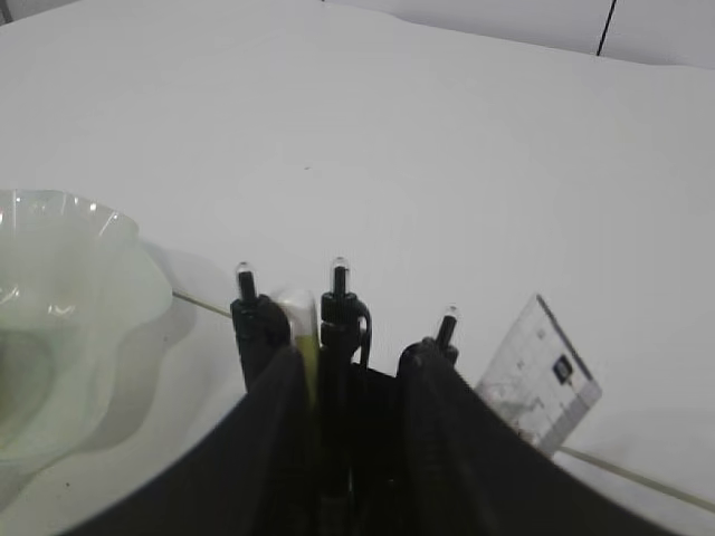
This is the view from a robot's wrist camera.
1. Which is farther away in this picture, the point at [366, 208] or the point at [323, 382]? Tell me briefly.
The farther one is the point at [366, 208].
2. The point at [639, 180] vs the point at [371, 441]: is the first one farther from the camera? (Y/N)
Y
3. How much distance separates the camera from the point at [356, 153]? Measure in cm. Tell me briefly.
It's about 48.1 centimetres away.
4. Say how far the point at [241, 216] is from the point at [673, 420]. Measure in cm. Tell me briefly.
Around 29.8 centimetres, point to point.
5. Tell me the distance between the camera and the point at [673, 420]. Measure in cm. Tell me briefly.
Around 27.9 centimetres.
